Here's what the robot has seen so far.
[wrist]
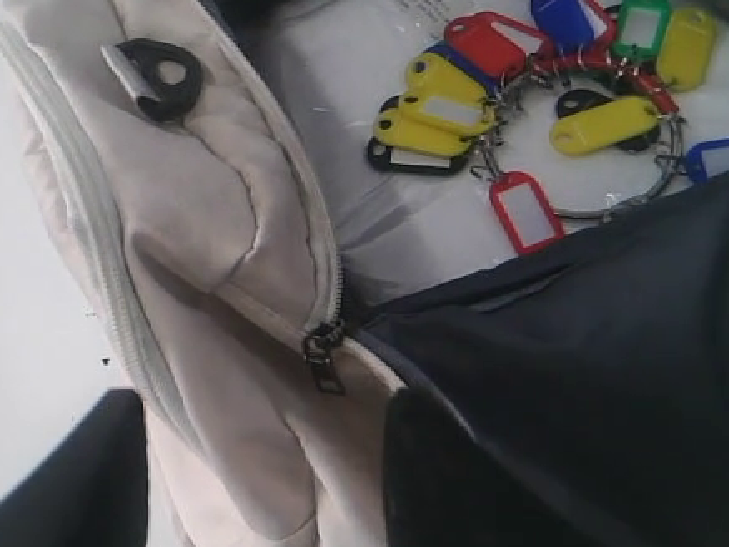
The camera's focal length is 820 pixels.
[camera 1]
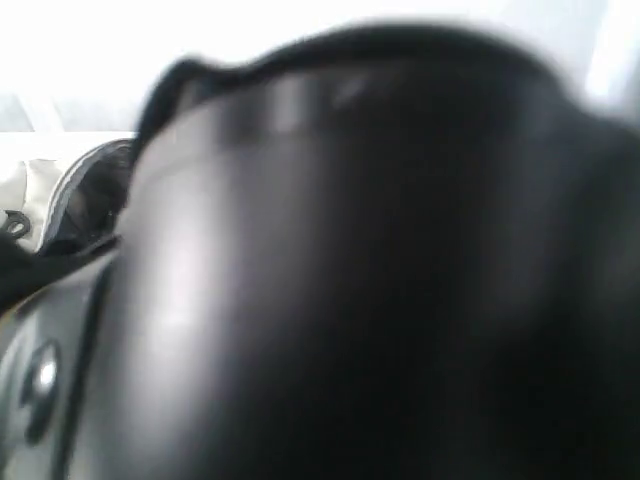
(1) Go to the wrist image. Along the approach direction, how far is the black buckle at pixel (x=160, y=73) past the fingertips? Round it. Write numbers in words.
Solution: Twenty-one centimetres.
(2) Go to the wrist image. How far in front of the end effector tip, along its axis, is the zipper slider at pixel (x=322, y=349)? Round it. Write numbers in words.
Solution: Fifteen centimetres.
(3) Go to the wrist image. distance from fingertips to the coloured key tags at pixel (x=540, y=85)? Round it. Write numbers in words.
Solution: Thirty-four centimetres.
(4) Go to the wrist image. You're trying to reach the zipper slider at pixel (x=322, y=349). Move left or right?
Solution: Right.
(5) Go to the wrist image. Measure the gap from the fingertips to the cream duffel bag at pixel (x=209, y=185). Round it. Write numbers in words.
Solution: Sixteen centimetres.
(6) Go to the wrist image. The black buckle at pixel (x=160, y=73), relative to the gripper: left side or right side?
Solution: Left.
